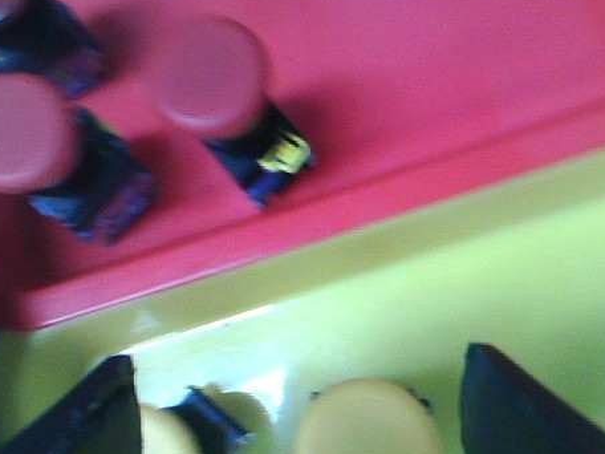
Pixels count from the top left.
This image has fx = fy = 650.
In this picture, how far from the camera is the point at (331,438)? 171 mm
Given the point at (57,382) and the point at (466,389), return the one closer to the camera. the point at (466,389)
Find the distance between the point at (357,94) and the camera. 268 mm
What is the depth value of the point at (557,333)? 243 mm
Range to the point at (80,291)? 232 mm
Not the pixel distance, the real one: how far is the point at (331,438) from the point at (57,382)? 122 mm
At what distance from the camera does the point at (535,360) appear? 242 mm
